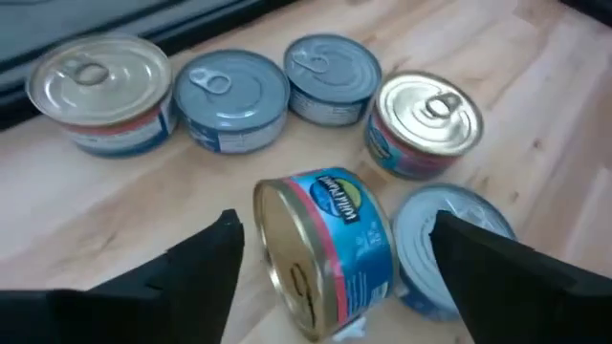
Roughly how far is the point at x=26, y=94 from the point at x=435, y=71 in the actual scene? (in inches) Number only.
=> 14.6
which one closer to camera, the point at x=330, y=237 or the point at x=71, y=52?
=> point at x=330, y=237
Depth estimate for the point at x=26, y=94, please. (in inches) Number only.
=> 8.9
